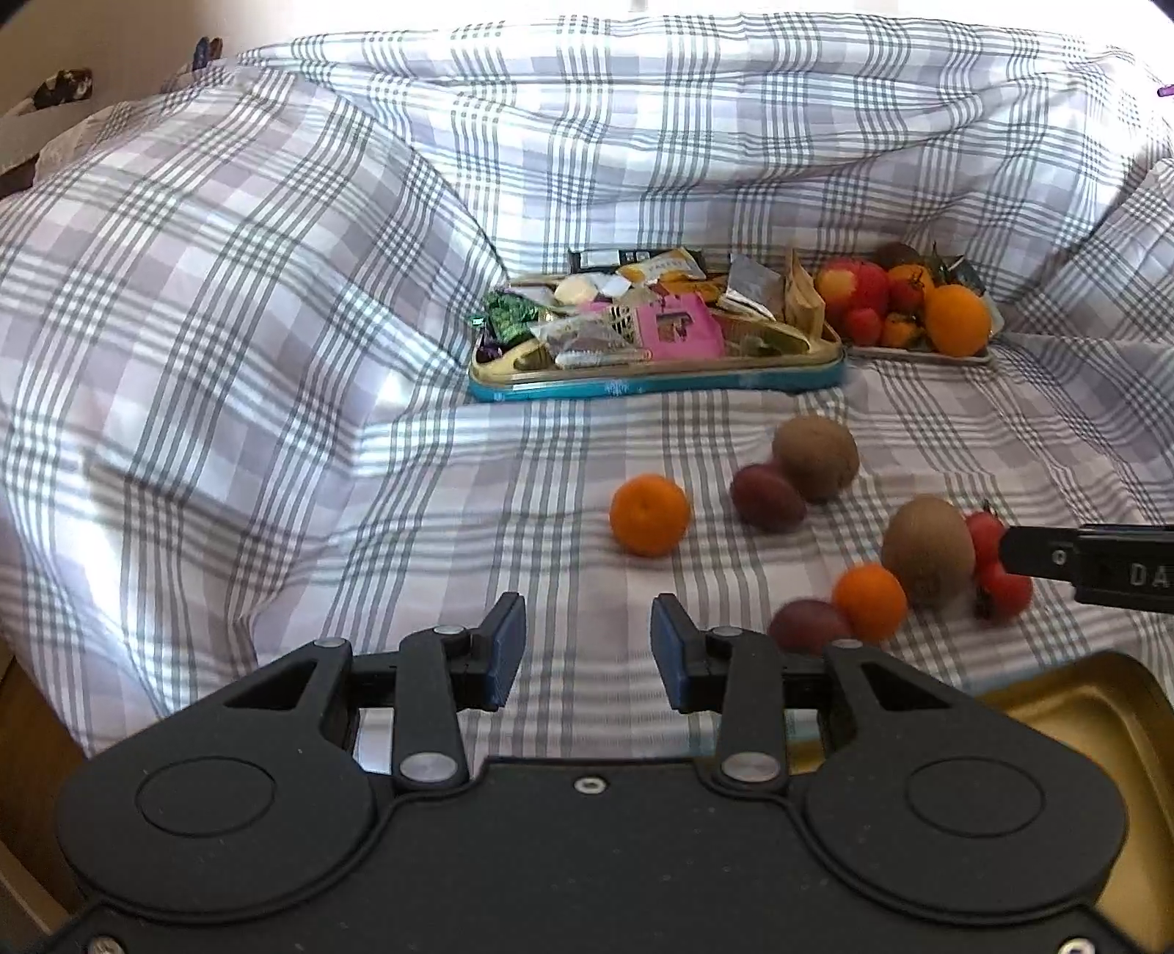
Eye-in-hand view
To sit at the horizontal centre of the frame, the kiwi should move left.
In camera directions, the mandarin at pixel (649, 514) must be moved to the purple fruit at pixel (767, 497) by 7 cm right, 1 cm up and 1 cm forward.
